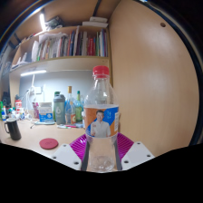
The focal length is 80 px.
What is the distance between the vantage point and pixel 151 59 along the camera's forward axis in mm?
179

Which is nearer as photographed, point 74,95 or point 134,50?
point 134,50

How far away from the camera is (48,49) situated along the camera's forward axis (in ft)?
1.336

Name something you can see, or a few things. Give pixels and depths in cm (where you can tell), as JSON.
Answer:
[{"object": "clear plastic water bottle", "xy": [101, 113]}, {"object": "black mug", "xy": [12, 129]}, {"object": "tall wooden panel", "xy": [159, 81], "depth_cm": 17.0}, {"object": "wooden desk", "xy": [36, 138]}, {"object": "flat red disc", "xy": [49, 143], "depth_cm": 23.9}]

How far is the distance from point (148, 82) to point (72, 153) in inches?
10.14

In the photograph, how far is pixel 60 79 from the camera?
76.0 cm

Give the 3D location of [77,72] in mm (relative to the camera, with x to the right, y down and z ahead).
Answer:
(-267, -306, 797)

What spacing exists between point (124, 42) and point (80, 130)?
0.554 metres

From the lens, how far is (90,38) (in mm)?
507

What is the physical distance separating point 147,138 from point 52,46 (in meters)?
0.813

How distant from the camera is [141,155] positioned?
2.42 inches

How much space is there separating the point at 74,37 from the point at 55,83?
20.92 inches

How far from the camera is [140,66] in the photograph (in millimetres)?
238

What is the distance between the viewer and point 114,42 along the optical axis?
424 millimetres

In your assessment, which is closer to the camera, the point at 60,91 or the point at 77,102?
the point at 77,102

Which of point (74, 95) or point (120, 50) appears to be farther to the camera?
point (74, 95)

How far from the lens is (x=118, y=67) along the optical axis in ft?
1.375

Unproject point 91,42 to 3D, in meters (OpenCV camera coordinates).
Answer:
(-0.082, -0.484, 0.513)
